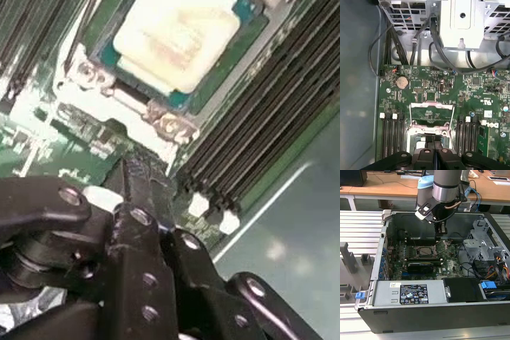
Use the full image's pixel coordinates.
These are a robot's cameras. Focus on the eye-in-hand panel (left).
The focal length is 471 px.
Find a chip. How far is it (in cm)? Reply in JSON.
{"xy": [181, 32], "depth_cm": 19.5}
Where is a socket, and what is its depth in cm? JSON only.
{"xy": [229, 68], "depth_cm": 21.2}
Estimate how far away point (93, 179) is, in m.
0.242
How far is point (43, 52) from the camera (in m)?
0.205
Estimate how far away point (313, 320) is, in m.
0.186
